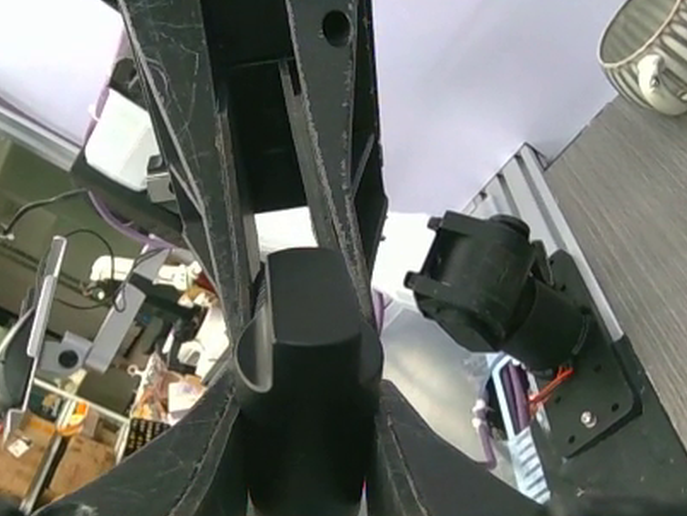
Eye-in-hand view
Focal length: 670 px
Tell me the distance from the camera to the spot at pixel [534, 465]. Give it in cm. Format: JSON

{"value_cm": 50.3}

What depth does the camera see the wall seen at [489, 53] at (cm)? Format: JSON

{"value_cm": 71.8}

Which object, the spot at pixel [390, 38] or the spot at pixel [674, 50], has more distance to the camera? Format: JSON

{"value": "spot at pixel [390, 38]"}

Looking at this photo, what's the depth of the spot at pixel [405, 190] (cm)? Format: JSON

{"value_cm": 81.8}

